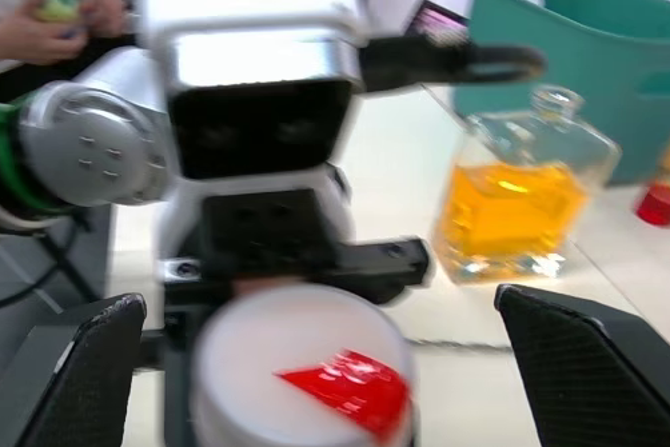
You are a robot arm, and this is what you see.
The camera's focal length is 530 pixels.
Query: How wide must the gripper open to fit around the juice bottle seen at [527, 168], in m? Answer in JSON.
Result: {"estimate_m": 0.095}
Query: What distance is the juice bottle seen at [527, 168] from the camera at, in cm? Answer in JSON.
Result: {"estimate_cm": 35.1}
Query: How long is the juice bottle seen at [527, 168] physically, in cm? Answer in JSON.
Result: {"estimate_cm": 14.5}
